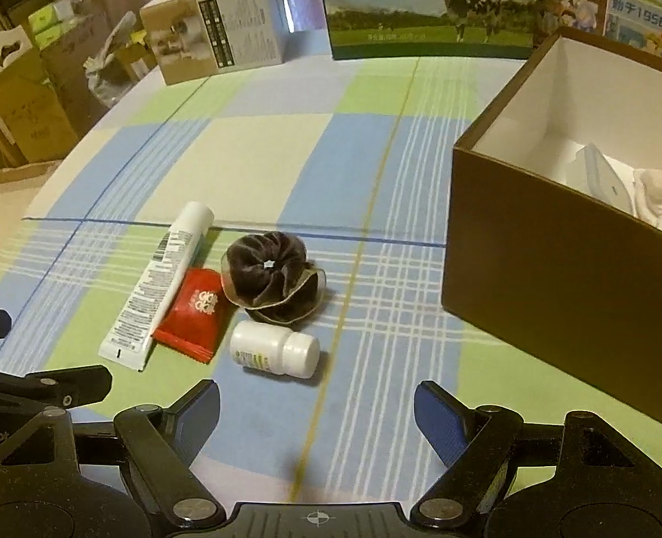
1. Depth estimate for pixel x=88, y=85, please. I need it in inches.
About 37.1 inches.
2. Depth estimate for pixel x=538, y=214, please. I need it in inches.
About 6.4 inches.
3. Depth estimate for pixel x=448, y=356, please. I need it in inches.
About 9.3 inches.
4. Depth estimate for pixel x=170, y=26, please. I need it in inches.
About 18.9 inches.
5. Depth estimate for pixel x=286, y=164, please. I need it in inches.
About 14.9 inches.
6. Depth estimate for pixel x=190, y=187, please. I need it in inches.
About 15.0 inches.
